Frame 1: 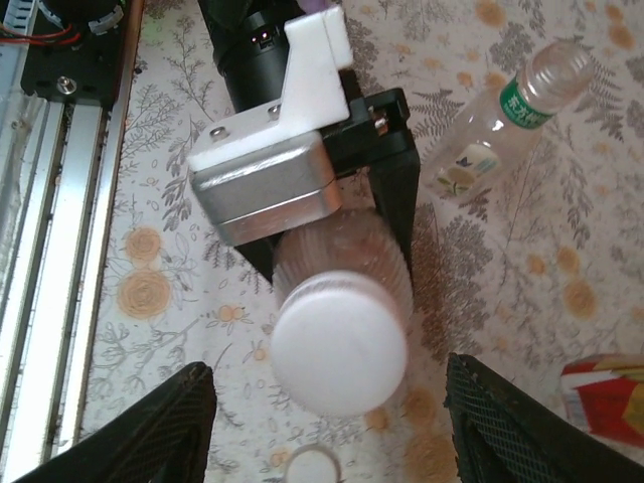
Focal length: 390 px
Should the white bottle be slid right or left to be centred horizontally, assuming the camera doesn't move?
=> left
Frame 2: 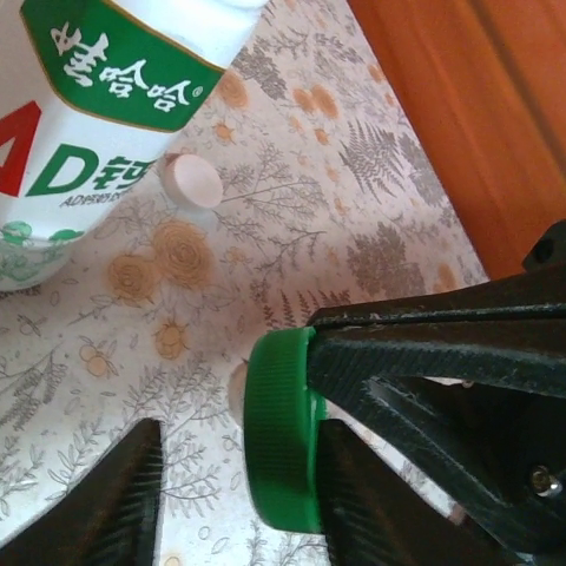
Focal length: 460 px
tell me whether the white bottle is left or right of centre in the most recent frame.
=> left
